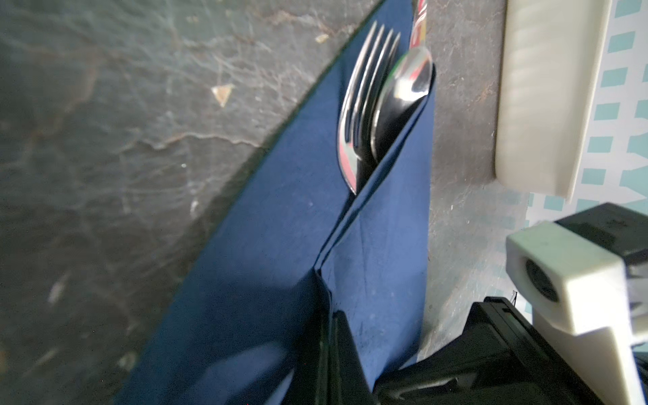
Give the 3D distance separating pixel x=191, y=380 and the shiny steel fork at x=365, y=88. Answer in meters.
0.108 m
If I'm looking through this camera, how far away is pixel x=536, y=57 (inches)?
7.9 in
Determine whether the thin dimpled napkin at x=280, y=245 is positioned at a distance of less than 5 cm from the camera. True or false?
false
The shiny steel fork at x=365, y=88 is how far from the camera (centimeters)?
9.1 cm
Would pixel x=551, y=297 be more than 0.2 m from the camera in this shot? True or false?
false
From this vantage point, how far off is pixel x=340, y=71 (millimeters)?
85 mm
